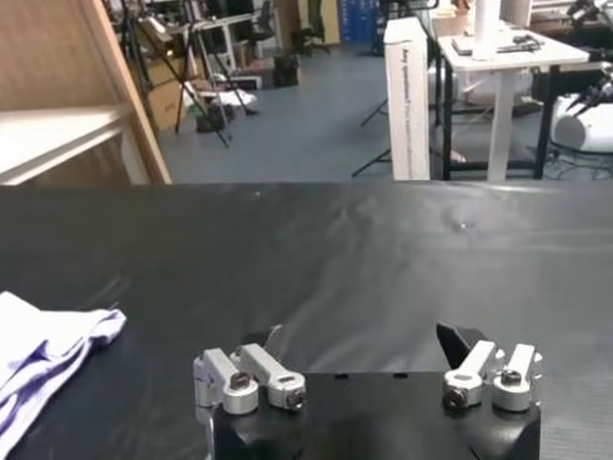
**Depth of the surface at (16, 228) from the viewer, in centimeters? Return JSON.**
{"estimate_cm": 61.2}

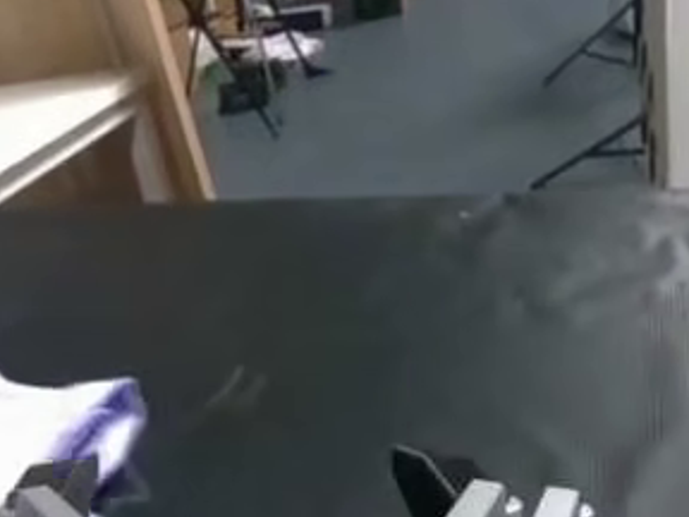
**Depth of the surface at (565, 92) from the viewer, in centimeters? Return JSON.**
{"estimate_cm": 321.1}

